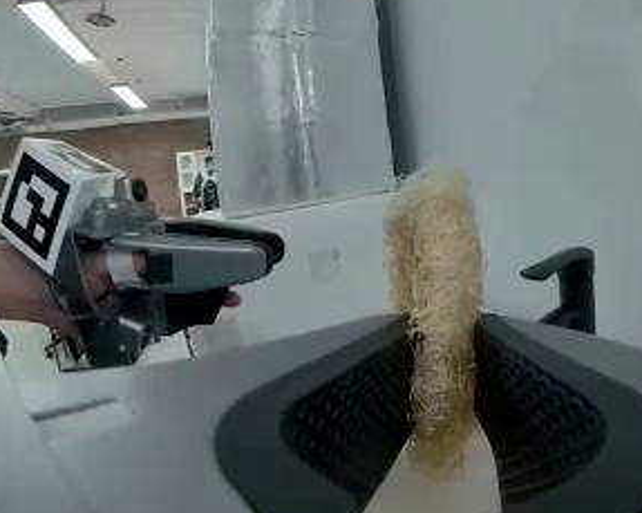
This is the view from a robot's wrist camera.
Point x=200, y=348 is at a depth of 24.6 inches.
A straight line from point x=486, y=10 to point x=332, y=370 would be 23.4 inches long.
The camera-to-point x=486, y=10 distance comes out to 16.2 inches.
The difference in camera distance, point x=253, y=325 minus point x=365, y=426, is 21.7 inches.
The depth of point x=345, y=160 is 27.5 inches.
